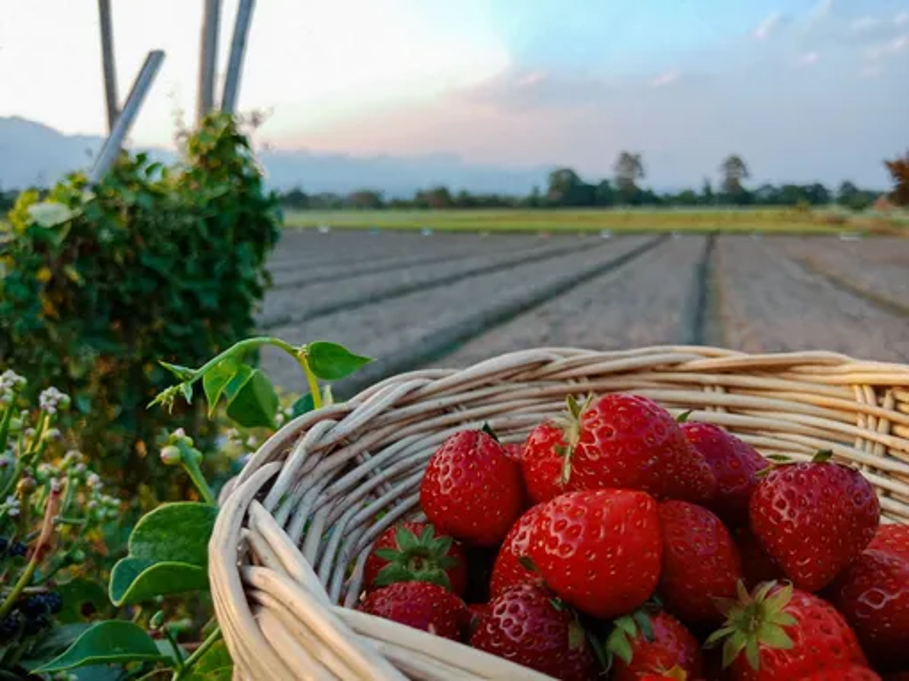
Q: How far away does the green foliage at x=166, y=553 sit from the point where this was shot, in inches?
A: 16.4 inches
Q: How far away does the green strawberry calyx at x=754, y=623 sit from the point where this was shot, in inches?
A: 15.1 inches
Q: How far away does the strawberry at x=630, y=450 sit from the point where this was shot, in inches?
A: 16.2 inches
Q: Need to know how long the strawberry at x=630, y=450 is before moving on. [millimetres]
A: 52 millimetres
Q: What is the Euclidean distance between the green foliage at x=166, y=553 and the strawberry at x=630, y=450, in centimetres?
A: 13.2 centimetres
